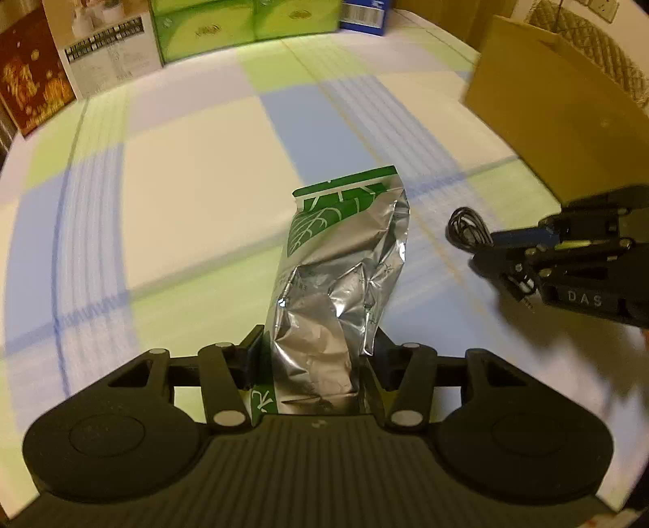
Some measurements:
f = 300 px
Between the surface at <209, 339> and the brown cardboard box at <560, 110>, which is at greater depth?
brown cardboard box at <560, 110>
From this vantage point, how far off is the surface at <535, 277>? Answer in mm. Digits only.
142
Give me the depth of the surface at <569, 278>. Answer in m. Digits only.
0.114
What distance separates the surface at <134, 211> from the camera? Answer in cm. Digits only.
20.8
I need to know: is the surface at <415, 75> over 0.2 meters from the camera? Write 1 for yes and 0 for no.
1
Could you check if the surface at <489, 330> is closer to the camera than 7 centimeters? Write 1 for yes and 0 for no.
0
